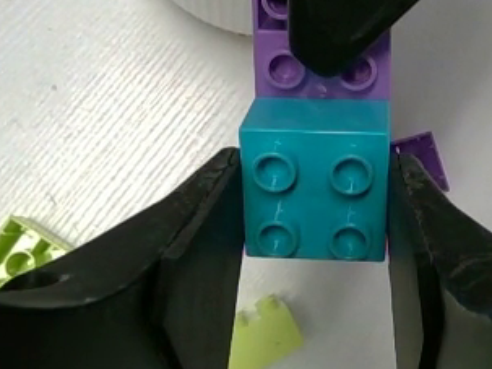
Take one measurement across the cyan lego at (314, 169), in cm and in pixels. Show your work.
Physical span ≈ 3.4 cm
Edges: (311, 257), (317, 100)
Apparent span = √((317 − 311)² + (257 − 100)²) = 157 px
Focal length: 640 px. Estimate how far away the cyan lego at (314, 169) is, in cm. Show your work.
Depth = focal length × physical span ÷ apparent span = 640 × 3.4 ÷ 157 = 13.9 cm
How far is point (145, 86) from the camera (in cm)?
32.4
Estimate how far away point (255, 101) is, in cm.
14.5
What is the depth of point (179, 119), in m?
0.324
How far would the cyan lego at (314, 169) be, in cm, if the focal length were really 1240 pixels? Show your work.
Depth = focal length × physical span ÷ apparent span = 1240 × 3.4 ÷ 157 = 26.9 cm
